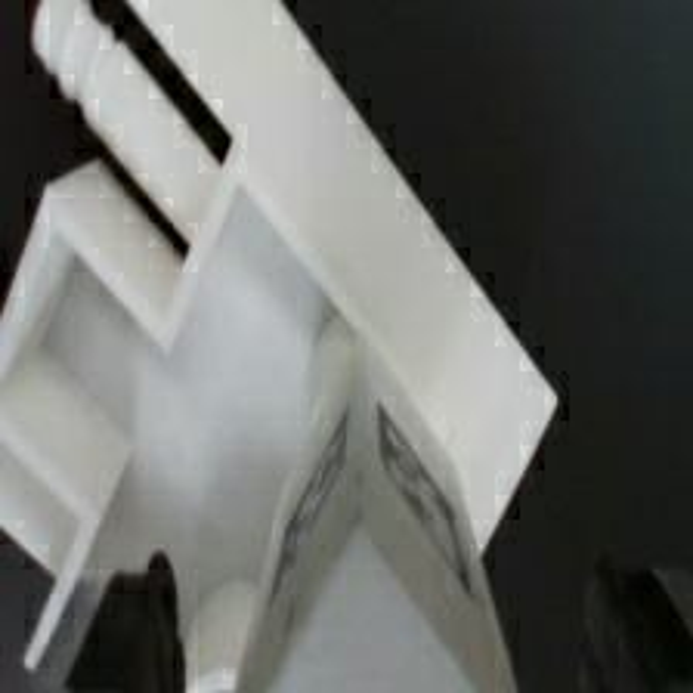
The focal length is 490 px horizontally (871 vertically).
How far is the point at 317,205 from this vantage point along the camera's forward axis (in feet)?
0.402

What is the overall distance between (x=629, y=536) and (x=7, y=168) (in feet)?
0.705

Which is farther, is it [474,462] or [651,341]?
[651,341]

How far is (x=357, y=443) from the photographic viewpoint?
0.080 metres

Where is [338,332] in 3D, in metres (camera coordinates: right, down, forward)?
(-0.004, -0.001, 0.145)

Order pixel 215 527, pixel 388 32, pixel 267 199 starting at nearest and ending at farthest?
pixel 267 199 < pixel 388 32 < pixel 215 527

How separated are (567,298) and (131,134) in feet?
0.439

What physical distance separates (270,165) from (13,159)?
0.079 m

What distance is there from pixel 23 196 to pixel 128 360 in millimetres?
39

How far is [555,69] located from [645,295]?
54 mm

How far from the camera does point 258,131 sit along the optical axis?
0.118 metres

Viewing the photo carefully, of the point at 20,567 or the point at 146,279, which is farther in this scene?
the point at 20,567

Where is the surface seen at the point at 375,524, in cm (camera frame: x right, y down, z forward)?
(0.3, 1.3, 6.3)

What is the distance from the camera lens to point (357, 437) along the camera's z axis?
3.23 inches

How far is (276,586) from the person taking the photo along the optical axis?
85 mm

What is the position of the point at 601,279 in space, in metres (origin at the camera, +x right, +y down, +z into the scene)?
(0.082, -0.011, 0.161)

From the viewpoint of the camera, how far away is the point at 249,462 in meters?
0.160

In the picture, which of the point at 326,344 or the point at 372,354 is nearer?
the point at 372,354

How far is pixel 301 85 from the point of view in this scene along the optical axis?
0.117 meters

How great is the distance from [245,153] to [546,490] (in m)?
0.122

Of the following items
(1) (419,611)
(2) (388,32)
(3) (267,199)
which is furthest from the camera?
(2) (388,32)

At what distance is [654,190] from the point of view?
157 mm

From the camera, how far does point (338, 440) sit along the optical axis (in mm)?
94
